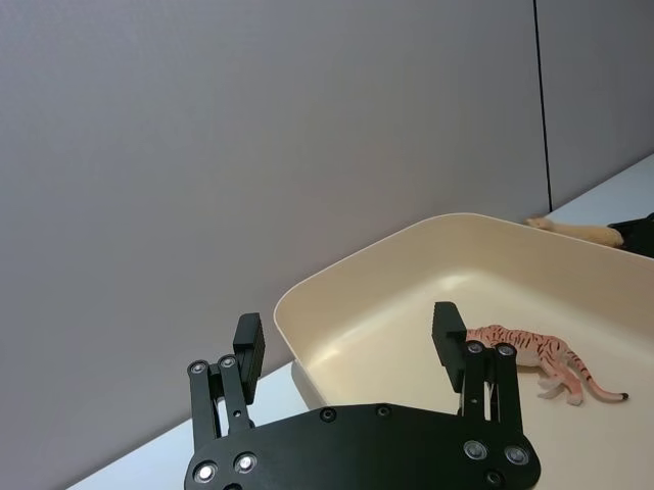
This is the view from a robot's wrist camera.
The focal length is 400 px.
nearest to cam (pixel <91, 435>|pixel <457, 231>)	pixel <91, 435>
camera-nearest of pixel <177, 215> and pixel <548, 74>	pixel <177, 215>
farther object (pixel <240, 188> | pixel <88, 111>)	pixel <240, 188>
